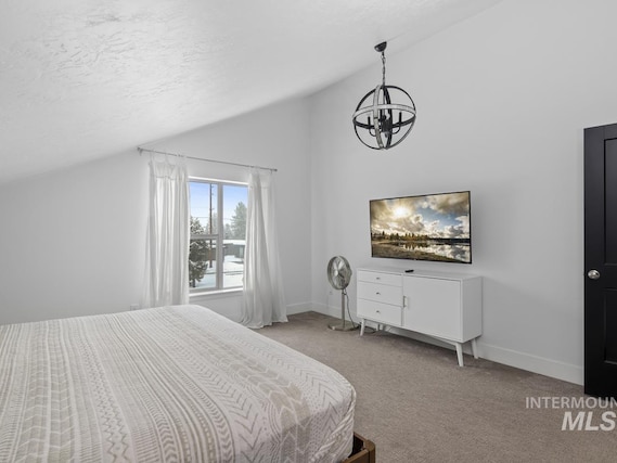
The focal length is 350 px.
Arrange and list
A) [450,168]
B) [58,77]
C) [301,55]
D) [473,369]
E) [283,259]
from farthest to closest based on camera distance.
[283,259]
[450,168]
[473,369]
[301,55]
[58,77]

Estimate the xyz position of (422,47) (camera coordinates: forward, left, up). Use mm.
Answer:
(3941, -1284, 2078)

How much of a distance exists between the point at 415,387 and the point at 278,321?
2.41 meters

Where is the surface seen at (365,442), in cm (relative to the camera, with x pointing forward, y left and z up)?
(147, -24, -89)

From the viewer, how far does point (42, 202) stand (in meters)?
3.43

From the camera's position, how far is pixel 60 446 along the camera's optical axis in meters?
0.99

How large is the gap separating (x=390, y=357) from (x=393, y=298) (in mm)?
600

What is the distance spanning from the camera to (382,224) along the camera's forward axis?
420 centimetres

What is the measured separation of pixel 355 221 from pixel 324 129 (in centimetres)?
149

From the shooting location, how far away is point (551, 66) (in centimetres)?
299

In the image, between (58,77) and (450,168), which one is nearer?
(58,77)

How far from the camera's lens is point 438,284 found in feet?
11.0

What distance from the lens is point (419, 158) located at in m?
4.01

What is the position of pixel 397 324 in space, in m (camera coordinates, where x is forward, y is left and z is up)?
(3.70, -0.94, -0.99)

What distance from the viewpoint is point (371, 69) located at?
14.8 ft

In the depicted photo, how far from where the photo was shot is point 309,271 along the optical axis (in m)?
5.45

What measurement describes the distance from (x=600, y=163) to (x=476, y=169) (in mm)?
1057

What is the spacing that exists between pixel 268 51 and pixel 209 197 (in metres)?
2.77

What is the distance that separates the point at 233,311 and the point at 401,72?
12.1ft

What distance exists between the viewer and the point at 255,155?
4.88 meters

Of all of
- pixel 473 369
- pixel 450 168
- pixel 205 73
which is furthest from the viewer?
pixel 450 168

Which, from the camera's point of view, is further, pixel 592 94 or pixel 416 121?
pixel 416 121

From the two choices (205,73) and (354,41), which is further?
(354,41)
